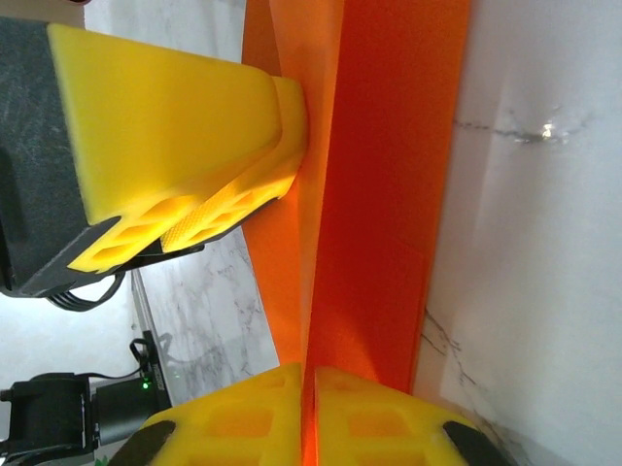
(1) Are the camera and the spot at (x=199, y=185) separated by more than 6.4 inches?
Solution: no
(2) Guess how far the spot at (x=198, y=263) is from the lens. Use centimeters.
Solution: approx. 24.2 centimeters
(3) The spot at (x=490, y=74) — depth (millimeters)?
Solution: approx. 60 millimeters
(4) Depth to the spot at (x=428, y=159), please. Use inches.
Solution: approx. 2.8 inches
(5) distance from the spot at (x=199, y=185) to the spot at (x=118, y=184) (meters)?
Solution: approx. 0.015 meters
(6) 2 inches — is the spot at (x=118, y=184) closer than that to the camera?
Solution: no
